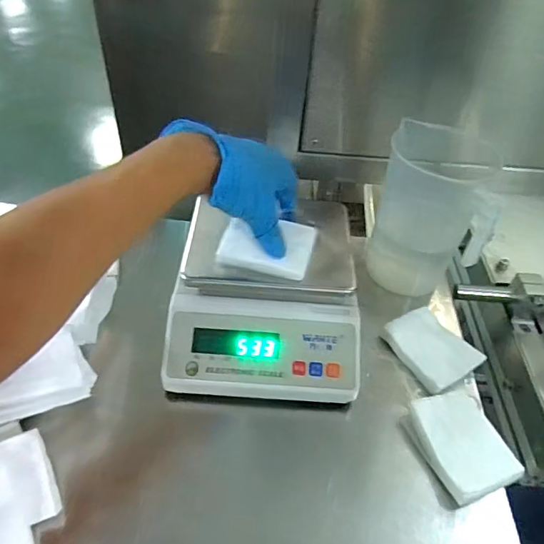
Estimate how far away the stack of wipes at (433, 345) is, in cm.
51.9
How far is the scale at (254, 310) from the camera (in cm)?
52.1
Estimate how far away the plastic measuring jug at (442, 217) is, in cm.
55.4
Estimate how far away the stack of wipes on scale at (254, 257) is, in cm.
49.6
